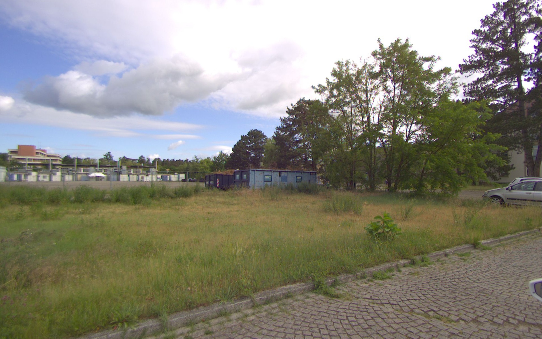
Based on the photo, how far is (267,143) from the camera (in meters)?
75.3

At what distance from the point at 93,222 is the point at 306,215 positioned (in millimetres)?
6636

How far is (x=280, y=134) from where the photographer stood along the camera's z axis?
189 feet

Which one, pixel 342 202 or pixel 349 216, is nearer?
pixel 349 216

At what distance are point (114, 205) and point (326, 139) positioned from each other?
12.7 meters

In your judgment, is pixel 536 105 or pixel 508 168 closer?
pixel 536 105

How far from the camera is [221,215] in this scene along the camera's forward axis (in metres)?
10.2

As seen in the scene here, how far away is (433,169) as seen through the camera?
1525cm

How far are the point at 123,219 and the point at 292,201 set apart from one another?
26.7 feet

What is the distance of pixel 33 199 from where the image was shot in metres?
12.2

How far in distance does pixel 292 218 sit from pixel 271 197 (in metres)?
6.14

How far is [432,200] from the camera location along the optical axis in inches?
568

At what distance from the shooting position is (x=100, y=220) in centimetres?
746

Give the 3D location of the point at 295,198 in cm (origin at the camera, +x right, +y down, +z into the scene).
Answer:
(128, 145, 1554)

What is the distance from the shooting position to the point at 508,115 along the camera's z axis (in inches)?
1090

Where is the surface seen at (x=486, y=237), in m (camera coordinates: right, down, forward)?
(5.42, 1.61, 7.05)

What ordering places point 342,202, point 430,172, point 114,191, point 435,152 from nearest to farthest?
point 342,202 → point 114,191 → point 430,172 → point 435,152

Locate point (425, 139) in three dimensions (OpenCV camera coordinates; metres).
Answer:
(8.91, -1.80, 16.22)

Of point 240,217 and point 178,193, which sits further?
point 178,193

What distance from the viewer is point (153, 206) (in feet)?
41.0

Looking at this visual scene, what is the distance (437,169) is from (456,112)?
419 centimetres

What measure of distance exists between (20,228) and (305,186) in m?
15.4

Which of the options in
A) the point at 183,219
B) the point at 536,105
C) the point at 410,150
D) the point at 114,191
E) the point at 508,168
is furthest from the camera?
the point at 508,168
